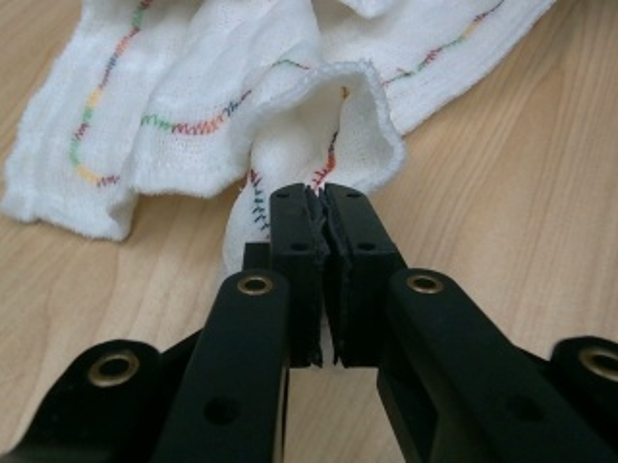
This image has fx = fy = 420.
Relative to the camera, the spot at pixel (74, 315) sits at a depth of 14.3 centimetres.
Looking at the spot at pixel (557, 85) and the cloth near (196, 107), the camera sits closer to the cloth near (196, 107).
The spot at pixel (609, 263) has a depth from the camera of 14.7 centimetres.
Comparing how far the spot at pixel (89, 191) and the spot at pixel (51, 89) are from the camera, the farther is the spot at pixel (51, 89).
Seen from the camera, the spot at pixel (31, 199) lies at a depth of 16.4 centimetres.
